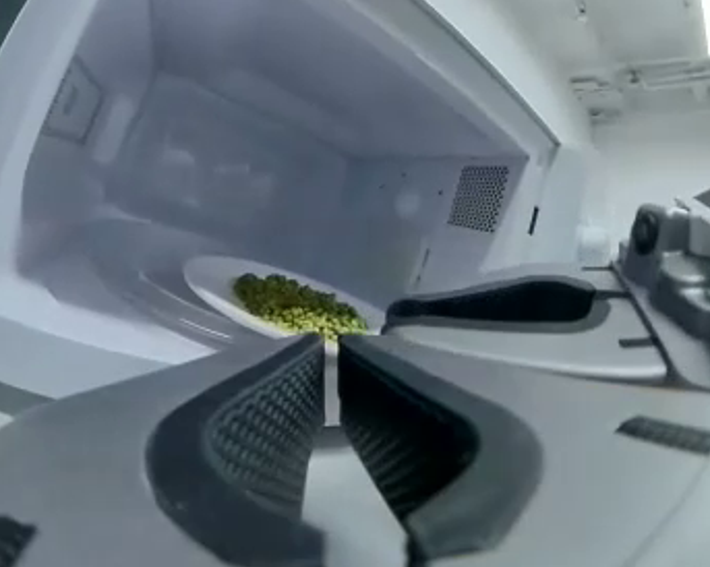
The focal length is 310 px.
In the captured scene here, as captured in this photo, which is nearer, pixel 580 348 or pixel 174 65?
pixel 580 348

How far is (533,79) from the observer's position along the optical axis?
193.8cm

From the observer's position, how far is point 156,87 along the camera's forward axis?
0.25 m

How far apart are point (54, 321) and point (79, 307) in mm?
20

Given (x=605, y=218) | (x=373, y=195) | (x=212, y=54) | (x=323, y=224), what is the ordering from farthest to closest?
(x=323, y=224) → (x=373, y=195) → (x=605, y=218) → (x=212, y=54)

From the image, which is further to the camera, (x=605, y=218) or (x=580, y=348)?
(x=605, y=218)

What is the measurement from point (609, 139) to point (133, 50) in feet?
13.42

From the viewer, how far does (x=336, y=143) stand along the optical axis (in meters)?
0.37

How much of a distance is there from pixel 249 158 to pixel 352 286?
196 mm

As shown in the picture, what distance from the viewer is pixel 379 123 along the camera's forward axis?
27.2cm

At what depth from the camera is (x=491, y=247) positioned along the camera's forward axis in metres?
0.24

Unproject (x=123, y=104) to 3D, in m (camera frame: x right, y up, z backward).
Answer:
(-0.225, 0.159, -0.219)

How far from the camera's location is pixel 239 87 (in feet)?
0.91

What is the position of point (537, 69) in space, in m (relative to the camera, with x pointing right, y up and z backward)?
(1.532, 1.599, -1.950)

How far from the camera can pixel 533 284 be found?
0.14 m

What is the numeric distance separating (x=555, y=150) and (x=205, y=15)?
29.5 cm

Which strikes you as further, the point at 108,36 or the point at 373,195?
the point at 373,195

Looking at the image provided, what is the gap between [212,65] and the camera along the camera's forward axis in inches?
9.31

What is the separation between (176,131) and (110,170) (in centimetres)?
8.5

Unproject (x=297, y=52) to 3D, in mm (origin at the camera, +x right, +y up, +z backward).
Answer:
(-39, 158, -174)

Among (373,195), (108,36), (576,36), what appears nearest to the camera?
(108,36)

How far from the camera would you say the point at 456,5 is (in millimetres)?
1352

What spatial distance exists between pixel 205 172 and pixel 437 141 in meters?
0.26
